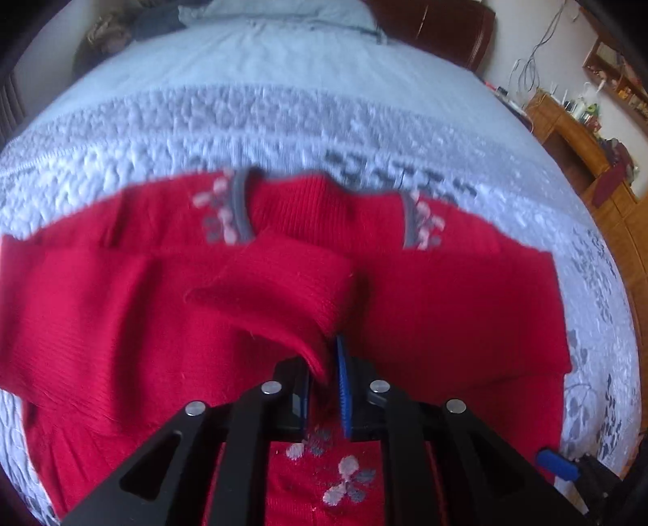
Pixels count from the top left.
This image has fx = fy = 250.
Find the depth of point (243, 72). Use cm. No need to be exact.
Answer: 30 cm
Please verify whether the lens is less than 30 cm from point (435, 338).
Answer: Yes
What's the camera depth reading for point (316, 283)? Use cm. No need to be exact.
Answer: 13 cm
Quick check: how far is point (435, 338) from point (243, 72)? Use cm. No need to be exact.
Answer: 47 cm
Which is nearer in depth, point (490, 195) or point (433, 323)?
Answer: Point (433, 323)
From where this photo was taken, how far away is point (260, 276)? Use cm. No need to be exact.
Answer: 13 cm
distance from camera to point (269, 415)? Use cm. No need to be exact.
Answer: 7 cm
